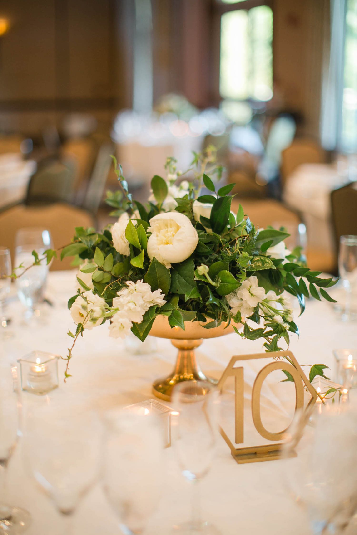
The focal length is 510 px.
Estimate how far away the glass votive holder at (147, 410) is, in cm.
85.7
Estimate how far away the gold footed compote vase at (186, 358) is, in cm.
104.0
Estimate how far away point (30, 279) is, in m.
1.437
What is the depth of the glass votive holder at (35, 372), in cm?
106.1
